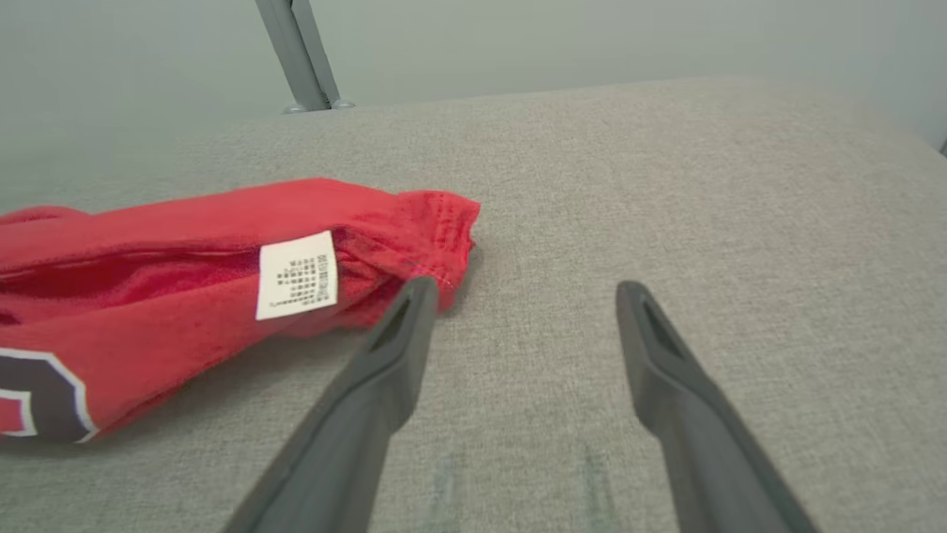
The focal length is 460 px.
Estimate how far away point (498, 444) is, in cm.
16.0
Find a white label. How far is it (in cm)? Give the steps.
Position in the image: (298, 274)
Endpoints: (258, 283), (336, 267)
Span in the image = sqrt((336 - 258)^2 + (283 - 267)^2) = 80 px
Real span: about 2.6 cm
Distance from the camera = focal length * real span / span in the image = 460 * 2.6 / 80 = 14.9 cm
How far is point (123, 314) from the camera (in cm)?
14.1
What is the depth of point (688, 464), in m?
0.071
